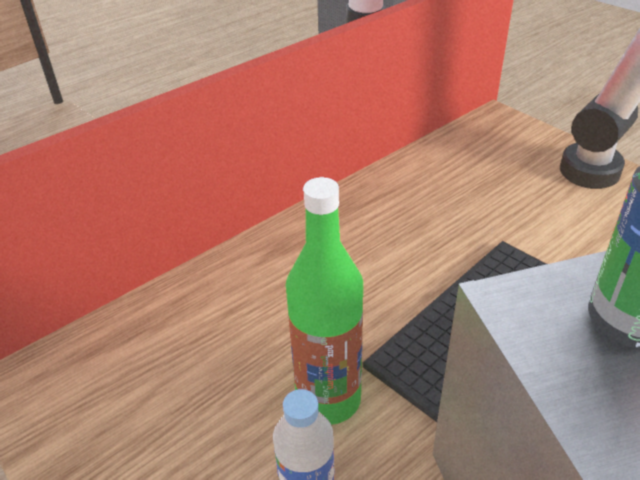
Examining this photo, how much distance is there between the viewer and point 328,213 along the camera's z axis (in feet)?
1.825

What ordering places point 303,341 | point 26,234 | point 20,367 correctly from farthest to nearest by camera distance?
point 20,367
point 26,234
point 303,341

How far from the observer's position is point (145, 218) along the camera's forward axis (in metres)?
0.846

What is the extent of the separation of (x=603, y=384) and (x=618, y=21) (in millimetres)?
3389

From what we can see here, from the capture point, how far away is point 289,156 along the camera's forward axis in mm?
965

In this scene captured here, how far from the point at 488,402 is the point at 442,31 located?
2.357 ft

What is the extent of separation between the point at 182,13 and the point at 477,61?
278.0cm

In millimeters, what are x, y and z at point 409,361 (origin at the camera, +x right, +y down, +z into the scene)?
(106, 144, 766)

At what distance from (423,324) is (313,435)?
287 mm

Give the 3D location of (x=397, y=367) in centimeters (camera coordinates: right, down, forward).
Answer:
(9.1, 15.0, 76.0)

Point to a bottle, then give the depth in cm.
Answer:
[326, 309], 60.1 cm

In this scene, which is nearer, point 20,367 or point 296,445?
point 296,445

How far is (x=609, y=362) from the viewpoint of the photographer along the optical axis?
0.461 m

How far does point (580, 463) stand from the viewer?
40.3 centimetres

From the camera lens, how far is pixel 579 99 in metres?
2.730

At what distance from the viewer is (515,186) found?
1046mm

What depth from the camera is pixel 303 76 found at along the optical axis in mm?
904
